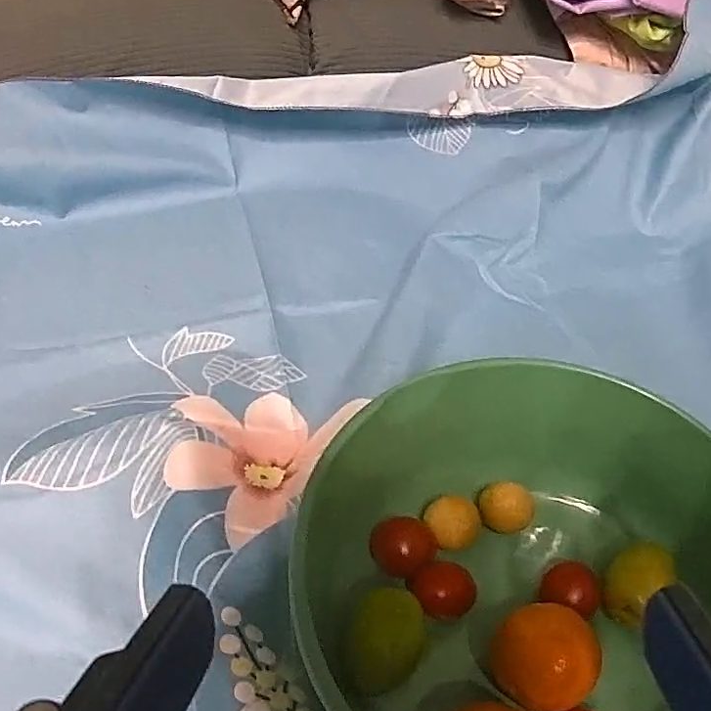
Input: Suppose a straight sweep across the picture passes the green fruit located at (385, 636) and then the yellow-green fruit located at (637, 575). Does it end on the left or right side?
Output: right
Input: If the camera photo were rotated 360 degrees, which side of the green fruit located at (385, 636) would the yellow-green fruit located at (637, 575) appear on: right or left?
Output: right
